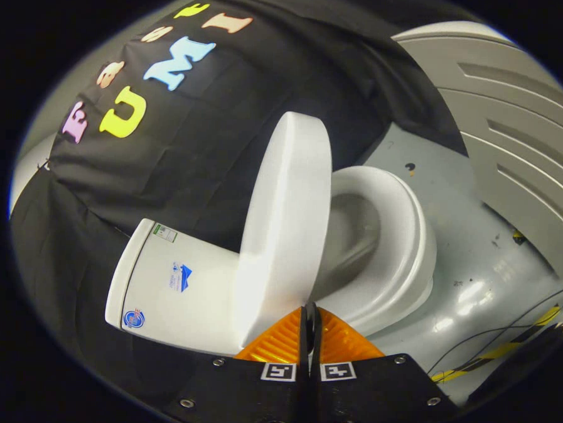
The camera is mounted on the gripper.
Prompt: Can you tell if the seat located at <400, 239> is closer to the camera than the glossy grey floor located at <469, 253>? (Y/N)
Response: Y

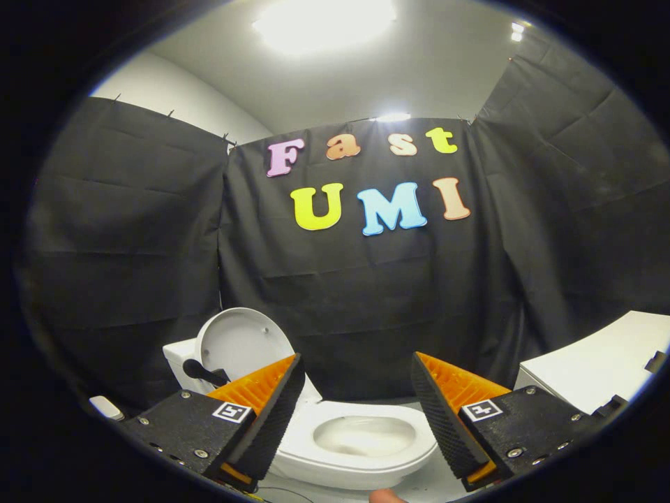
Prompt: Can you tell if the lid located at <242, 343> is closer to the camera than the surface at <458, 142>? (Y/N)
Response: Y

